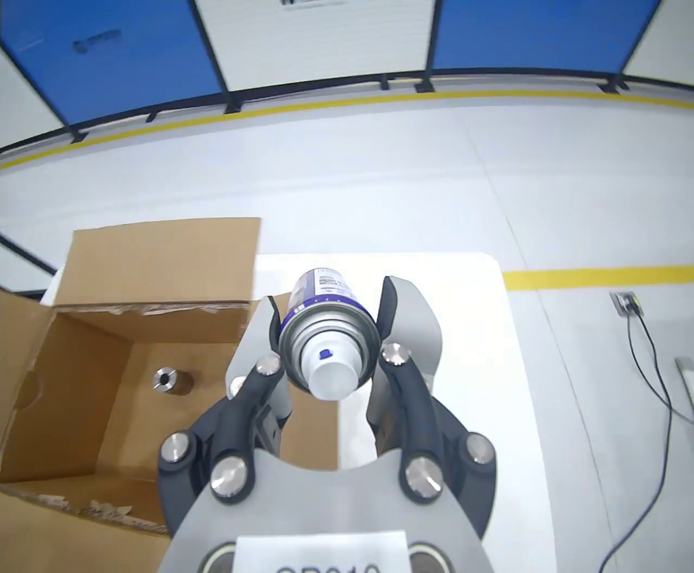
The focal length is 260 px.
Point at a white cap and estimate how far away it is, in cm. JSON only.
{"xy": [331, 357], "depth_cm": 8.9}
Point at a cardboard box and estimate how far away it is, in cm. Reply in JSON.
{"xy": [145, 297], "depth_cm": 32.1}
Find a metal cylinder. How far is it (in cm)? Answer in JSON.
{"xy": [169, 381], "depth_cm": 38.7}
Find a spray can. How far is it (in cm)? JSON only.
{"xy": [328, 335], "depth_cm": 9.8}
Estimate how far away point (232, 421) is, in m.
0.069
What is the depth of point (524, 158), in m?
1.469
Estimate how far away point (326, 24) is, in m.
1.561
